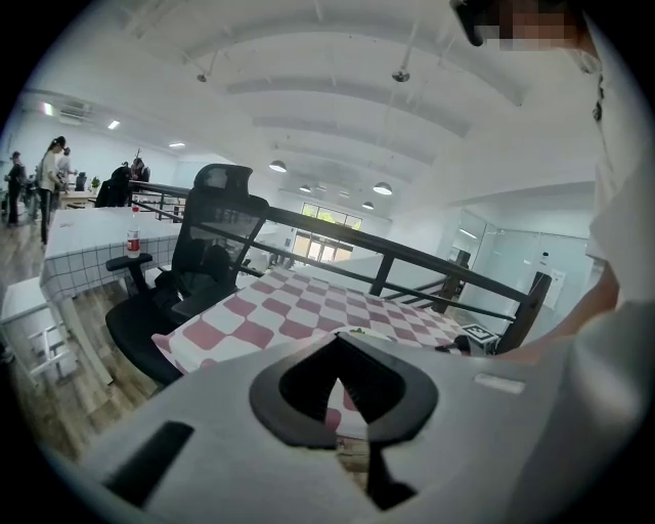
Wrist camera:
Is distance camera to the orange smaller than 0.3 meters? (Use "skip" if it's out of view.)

skip

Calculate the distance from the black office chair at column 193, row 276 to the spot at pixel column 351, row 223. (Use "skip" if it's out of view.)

6.12 meters

